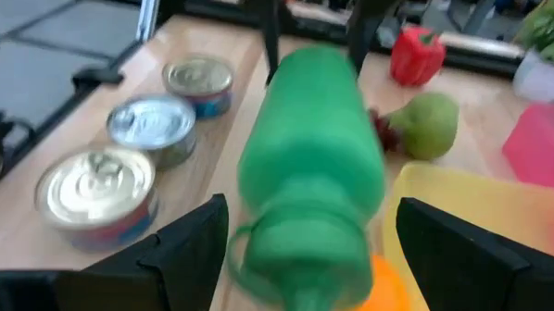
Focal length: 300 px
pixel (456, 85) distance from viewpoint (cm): 52
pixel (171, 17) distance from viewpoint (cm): 56
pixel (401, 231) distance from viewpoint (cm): 10
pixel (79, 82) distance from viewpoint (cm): 39
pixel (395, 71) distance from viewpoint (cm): 49
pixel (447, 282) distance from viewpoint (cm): 8
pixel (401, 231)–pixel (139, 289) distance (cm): 8
